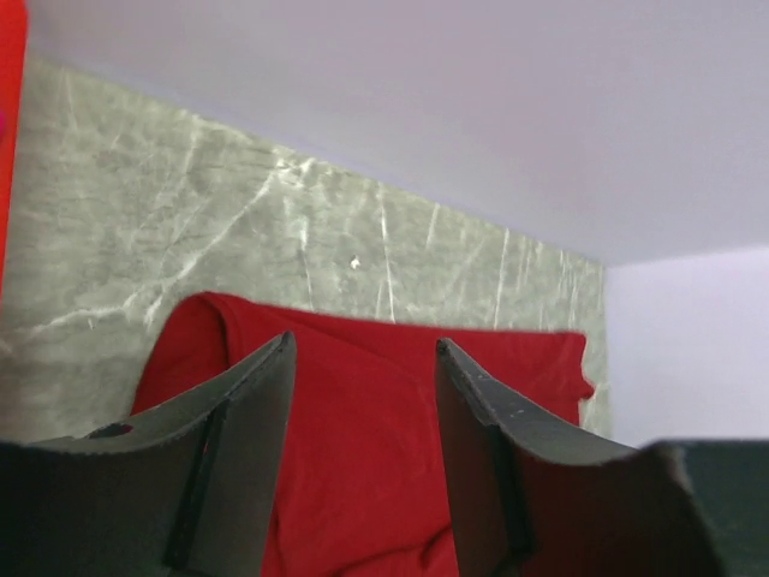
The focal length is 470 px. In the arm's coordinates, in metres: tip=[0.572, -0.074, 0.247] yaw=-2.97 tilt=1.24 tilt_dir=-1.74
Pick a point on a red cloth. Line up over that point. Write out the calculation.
Red cloth: pixel (362, 504)
Where the gripper would land: (137, 368)
Error right in the image ≈ 0.202 m
Error up in the image ≈ -0.111 m
Image right, in the arm's axes = (cos(yaw), sin(yaw)) = (cos(-2.97), sin(-2.97)) = (-0.985, -0.171)
Image up, in the arm's axes = (-sin(yaw), cos(yaw)) = (0.171, -0.985)
Move = error right × image right + error up × image up = 0.202 × (-0.985, -0.171) + (-0.111) × (0.171, -0.985) = (-0.218, 0.075) m
Goal = tip + move = (0.572, -0.074) + (-0.218, 0.075) = (0.354, 0.001) m
Length of the move = √((-0.218)² + 0.075²) = 0.231 m
Lined up already (within 0.02 m)? 0.231 ≥ 0.02, so no
